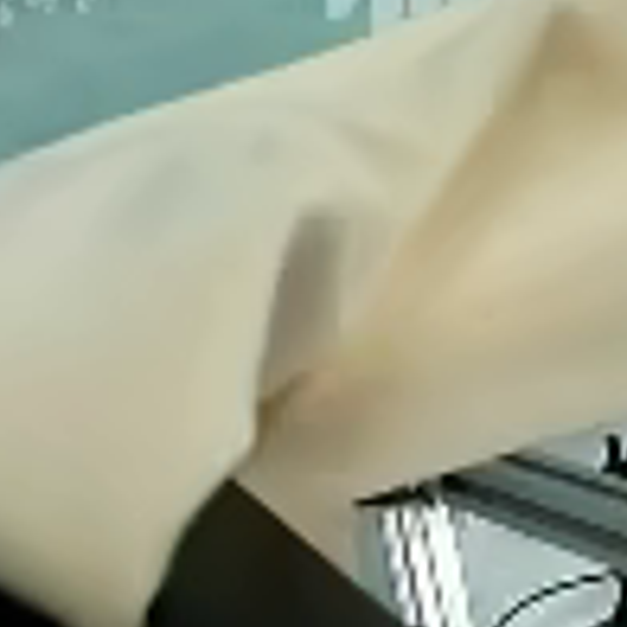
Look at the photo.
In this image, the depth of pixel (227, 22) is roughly 50.8 cm.
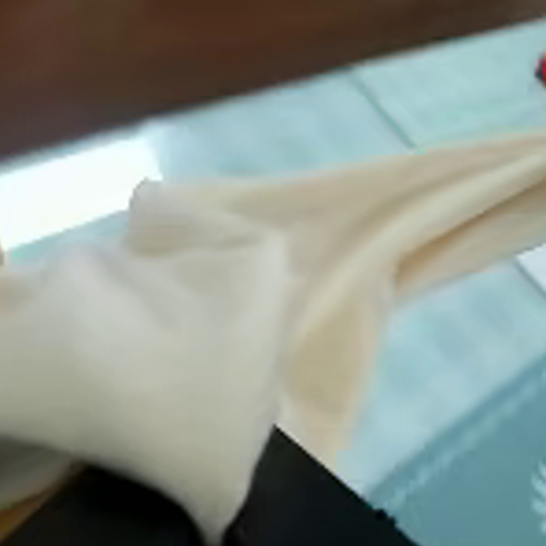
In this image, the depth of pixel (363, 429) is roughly 69.1 cm.
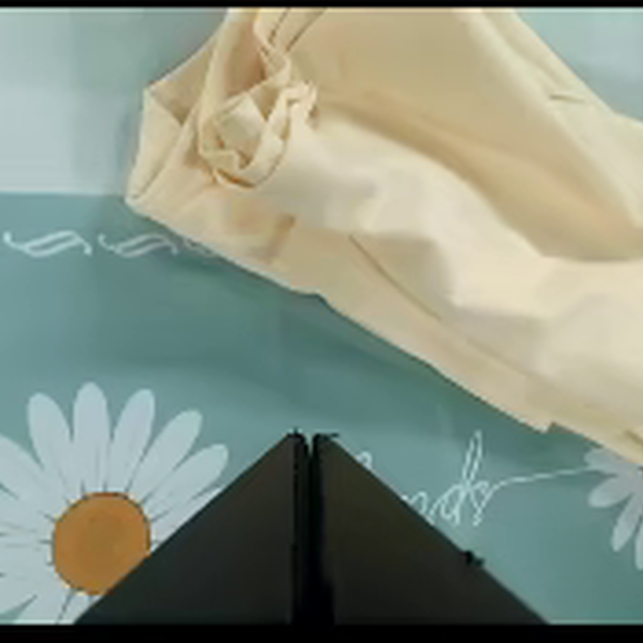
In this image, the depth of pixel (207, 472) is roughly 35.1 cm.
